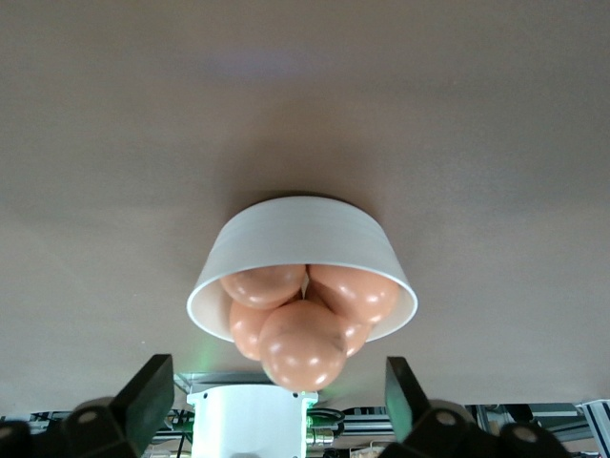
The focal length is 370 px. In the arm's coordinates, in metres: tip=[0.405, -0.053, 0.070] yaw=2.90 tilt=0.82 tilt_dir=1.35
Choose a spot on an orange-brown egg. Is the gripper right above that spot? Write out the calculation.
Orange-brown egg: at (303, 355)
Where the gripper would land: (282, 364)
Offset right in the picture ≈ 0.009 m
Offset up in the picture ≈ 0.007 m
Picture right, in the arm's axes = (cos(yaw), sin(yaw)) = (cos(2.90), sin(2.90)) = (-0.971, 0.239)
Picture up, in the arm's axes = (-sin(yaw), cos(yaw)) = (-0.239, -0.971)
Move = offset right * picture right + offset up * picture up = 0.009 * (-0.971, 0.239) + 0.007 * (-0.239, -0.971) = (-0.010, -0.005) m
Goal = tip + move = (0.405, -0.053) + (-0.010, -0.005) = (0.395, -0.058) m
Length of the move = sqrt((-0.010)^2 + (-0.005)^2) = 0.011 m
Lined up (within 0.02 m)? 0.011 < 0.02, so yes
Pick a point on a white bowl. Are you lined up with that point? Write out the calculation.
White bowl: at (287, 229)
Where the gripper would land: (282, 364)
Offset right in the picture ≈ 0.005 m
Offset up in the picture ≈ 0.040 m
Picture right, in the arm's axes = (cos(yaw), sin(yaw)) = (cos(2.90), sin(2.90)) = (-0.971, 0.239)
Picture up, in the arm's axes = (-sin(yaw), cos(yaw)) = (-0.239, -0.971)
Move = offset right * picture right + offset up * picture up = 0.005 * (-0.971, 0.239) + 0.040 * (-0.239, -0.971) = (-0.014, -0.038) m
Goal = tip + move = (0.405, -0.053) + (-0.014, -0.038) = (0.391, -0.091) m
Length of the move = sqrt((-0.014)^2 + (-0.038)^2) = 0.040 m
Lined up (within 0.02 m)? 0.040 >= 0.02, so no
